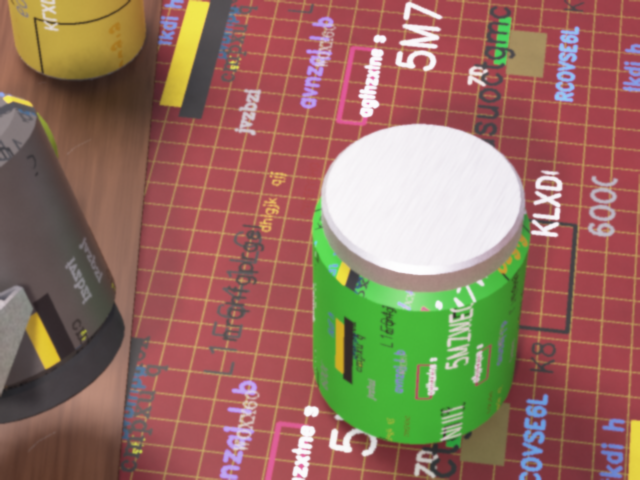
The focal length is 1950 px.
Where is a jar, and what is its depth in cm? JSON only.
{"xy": [418, 282], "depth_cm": 74.4}
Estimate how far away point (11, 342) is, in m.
0.698
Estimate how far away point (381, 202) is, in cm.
76.2
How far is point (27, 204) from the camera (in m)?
0.712
